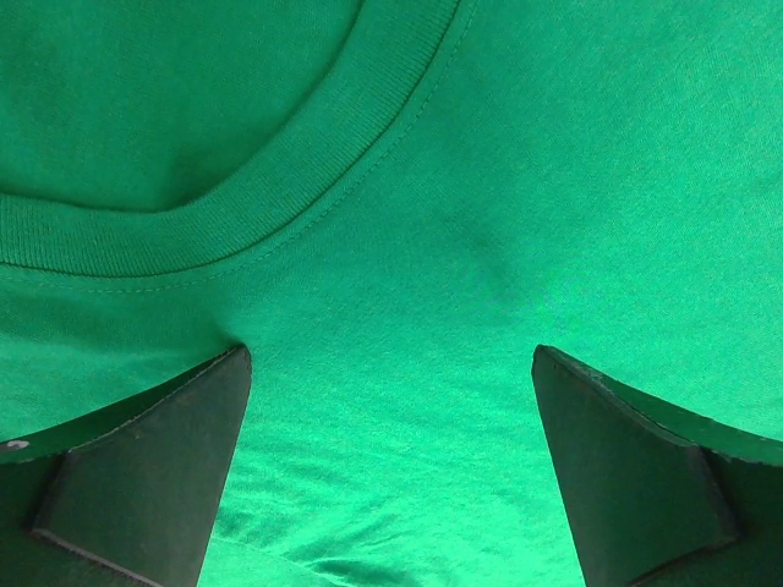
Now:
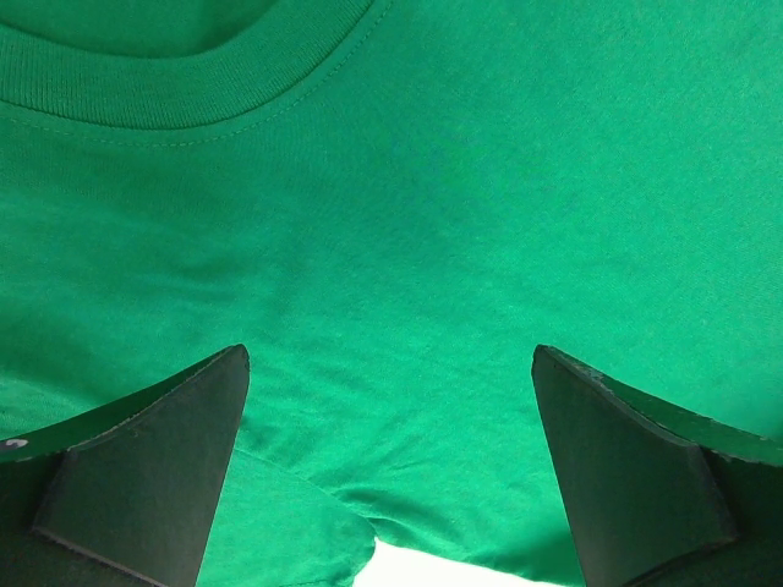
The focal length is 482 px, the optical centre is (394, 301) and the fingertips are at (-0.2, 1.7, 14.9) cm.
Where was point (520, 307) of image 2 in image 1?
[507, 412]
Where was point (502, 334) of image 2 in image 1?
[485, 434]
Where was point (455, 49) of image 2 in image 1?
[457, 192]
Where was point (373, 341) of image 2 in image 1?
[352, 443]
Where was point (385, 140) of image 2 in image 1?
[373, 276]
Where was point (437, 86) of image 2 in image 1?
[433, 226]
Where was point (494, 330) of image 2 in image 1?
[478, 431]
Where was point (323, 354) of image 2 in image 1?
[299, 454]
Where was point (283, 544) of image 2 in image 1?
out of view
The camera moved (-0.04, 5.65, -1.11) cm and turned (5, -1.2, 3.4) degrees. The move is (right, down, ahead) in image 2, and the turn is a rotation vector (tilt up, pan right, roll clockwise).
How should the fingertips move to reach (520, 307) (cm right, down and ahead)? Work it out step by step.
In image 1: (507, 412)
Lens distortion: small
Corrected for the turn = (507, 412) rotated by (-5, 1.2, -3.4) degrees = (528, 451)
Disparity in y = 451 - 307 = 144 px
Pixels from centre = 451 - 301 = 150 px
Depth = (focal length · move down - pixels from centre · move ahead) / disparity = (482 · 5.65 - 150 · (-1.11)) / 144 = (2723.3 - (-166.5)) / 144 = 2889.8 / 144 = 20.1 cm
Right of the camera = (x - centre x) · depth / focal length = (520 - 394) · 20.1 / 482 = 5.3 cm
Down from the camera = (y - centre y) · depth / focal length = (307 - 301) · 20.1 / 482 = 0.3 cm
Offset = (right, down, depth) - fingertips = (5.3, 0.3, 20.1) - (-0.2, 1.7, 14.9) = (5.5, -1.4, 5.2) cm
Would closing now pinch that exact spot? no
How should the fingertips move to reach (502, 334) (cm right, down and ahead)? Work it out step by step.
In image 1: (485, 434)
Lens distortion: small
Corrected for the turn = (485, 434) rotated by (-5, 1.2, -3.4) degrees = (507, 475)
Disparity in y = 475 - 334 = 141 px
Pixels from centre = 475 - 301 = 174 px
Depth = (focal length · move down - pixels from centre · move ahead) / disparity = (482 · 5.65 - 174 · (-1.11)) / 141 = (2723.3 - (-193.14)) / 141 = 2916.44 / 141 = 20.7 cm
Right of the camera = (x - centre x) · depth / focal length = (502 - 394) · 20.7 / 482 = 4.6 cm
Down from the camera = (y - centre y) · depth / focal length = (334 - 301) · 20.7 / 482 = 1.4 cm
Offset = (right, down, depth) - fingertips = (4.6, 1.4, 20.7) - (-0.2, 1.7, 14.9) = (4.8, -0.3, 5.8) cm
Would closing now pinch that exact spot? no
